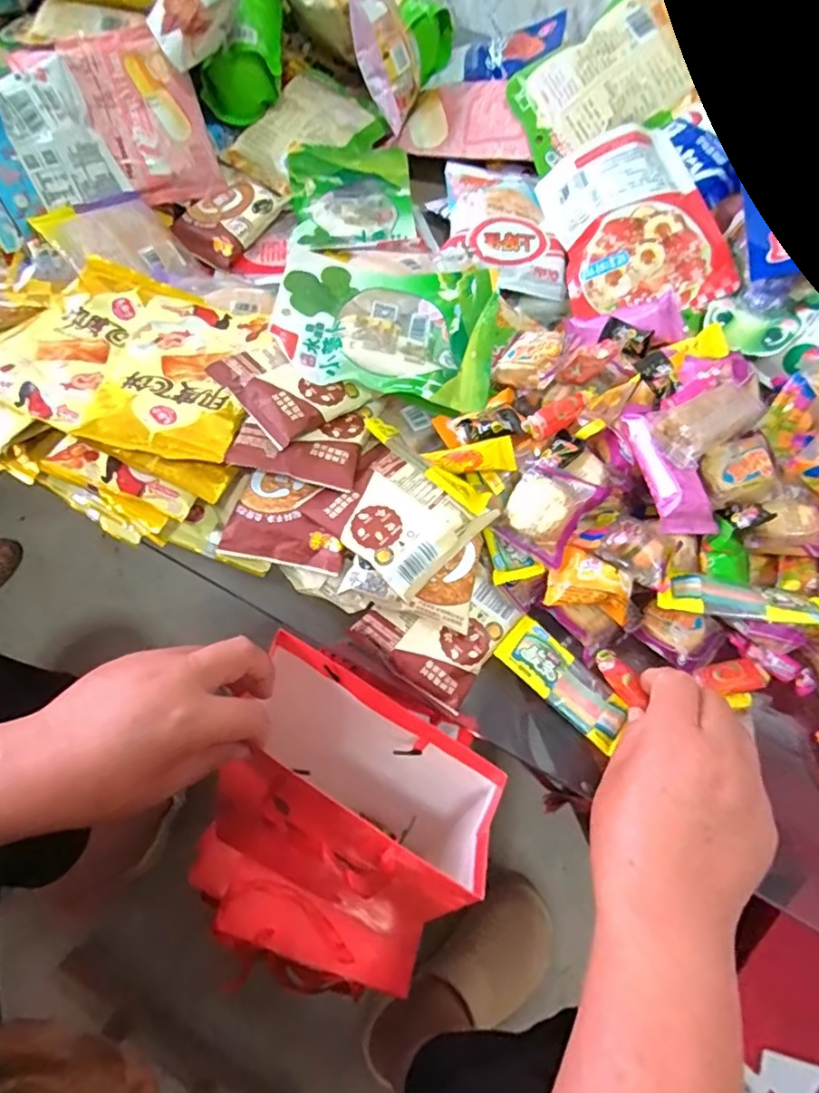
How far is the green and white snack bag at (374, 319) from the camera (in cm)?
41.2
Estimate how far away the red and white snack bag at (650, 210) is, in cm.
46.1
